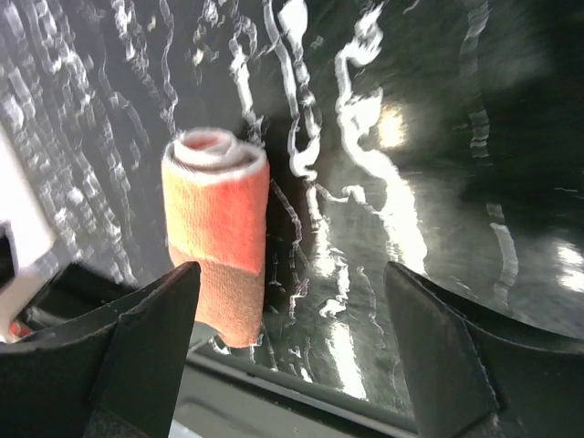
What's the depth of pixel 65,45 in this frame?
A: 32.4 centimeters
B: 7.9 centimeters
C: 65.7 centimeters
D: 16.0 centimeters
A
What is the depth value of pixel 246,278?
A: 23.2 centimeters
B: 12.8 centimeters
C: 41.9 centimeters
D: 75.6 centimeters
A
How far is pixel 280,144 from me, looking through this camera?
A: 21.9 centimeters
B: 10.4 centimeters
A
